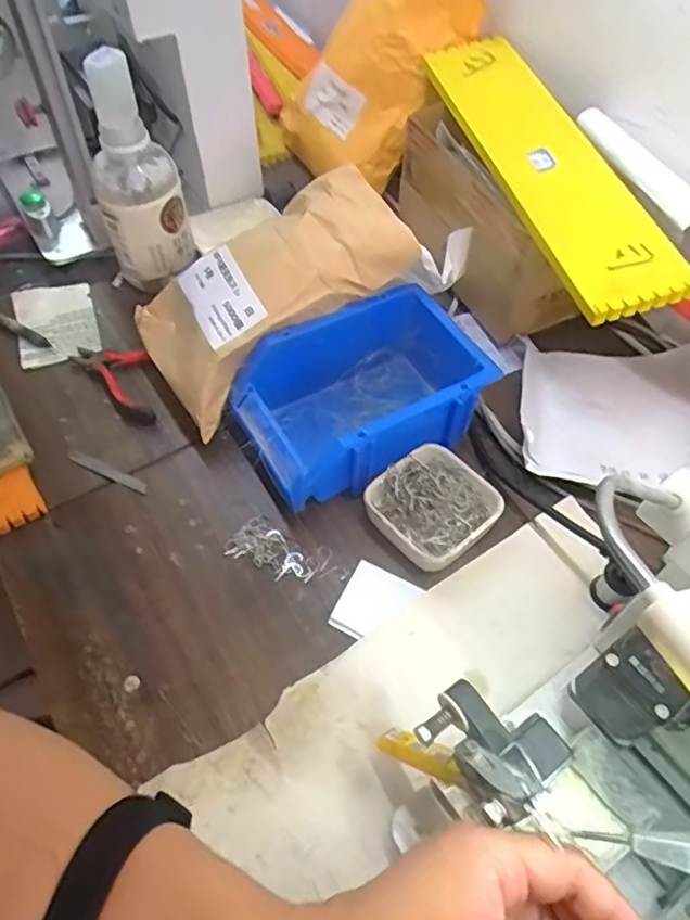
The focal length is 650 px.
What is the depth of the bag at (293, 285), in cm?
51.6
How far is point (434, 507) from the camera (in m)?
0.469
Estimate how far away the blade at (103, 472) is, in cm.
52.1
